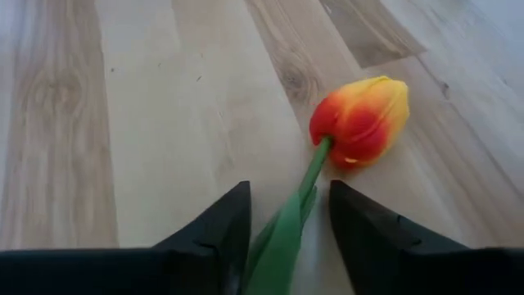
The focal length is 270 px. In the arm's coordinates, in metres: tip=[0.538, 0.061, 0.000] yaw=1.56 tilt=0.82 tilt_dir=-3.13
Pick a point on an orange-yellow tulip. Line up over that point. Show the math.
Orange-yellow tulip: at (365, 119)
Spot straight below the gripper: (291, 192)
Gap right in the picture ≈ 0.024 m
Gap up in the picture ≈ 0.017 m
Picture right, in the arm's axes = (cos(yaw), sin(yaw)) = (cos(1.56), sin(1.56)) = (0.011, 1.000)
Picture up, in the arm's axes = (-sin(yaw), cos(yaw)) = (-1.000, 0.011)
Move = gap right · picture right + gap up · picture up = 0.024 · (0.011, 1.000) + 0.017 · (-1.000, 0.011) = (-0.017, 0.024) m
Target = tip + move = (0.538, 0.061) + (-0.017, 0.024) = (0.521, 0.085) m
Distance to move = √((-0.017)² + 0.024²) = 0.029 m
Lined up before the move (within 0.02 m)? 0.029 ≥ 0.02, so no
